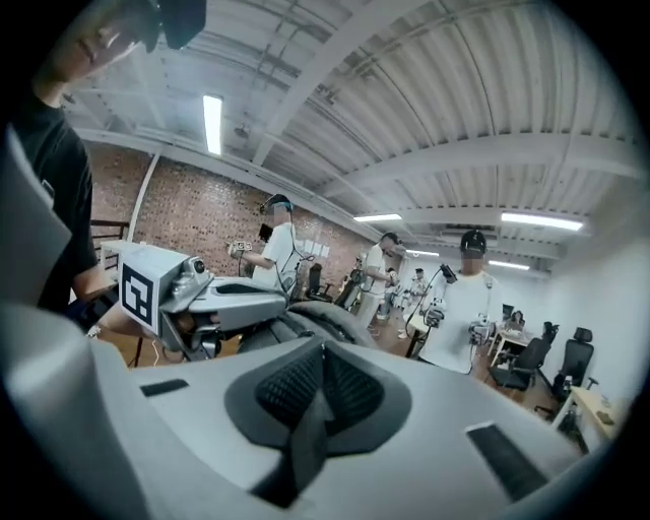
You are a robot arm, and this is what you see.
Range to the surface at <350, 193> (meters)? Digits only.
3.287
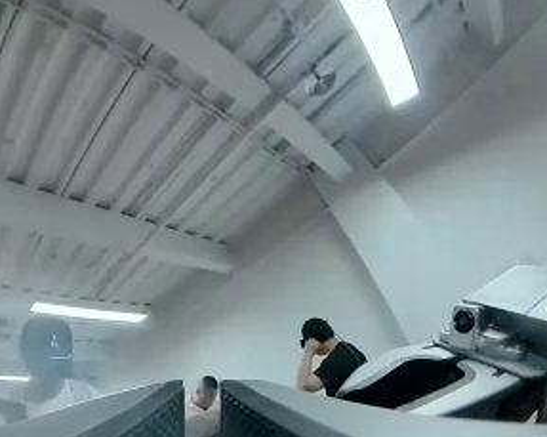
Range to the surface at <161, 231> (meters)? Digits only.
2.545
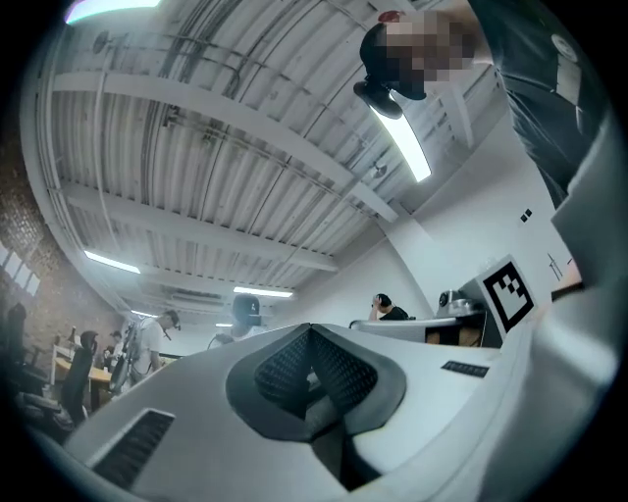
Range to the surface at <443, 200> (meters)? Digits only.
1.855
